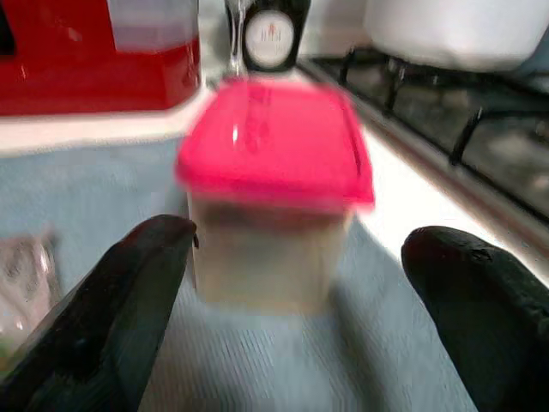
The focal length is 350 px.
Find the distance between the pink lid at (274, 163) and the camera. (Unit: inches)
4.3 inches
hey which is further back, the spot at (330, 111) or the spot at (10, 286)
The spot at (330, 111)
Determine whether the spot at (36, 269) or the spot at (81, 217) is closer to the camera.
The spot at (36, 269)
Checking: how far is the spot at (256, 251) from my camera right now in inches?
4.8 inches
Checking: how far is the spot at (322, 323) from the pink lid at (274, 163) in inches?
2.7 inches
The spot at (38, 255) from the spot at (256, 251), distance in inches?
3.5 inches
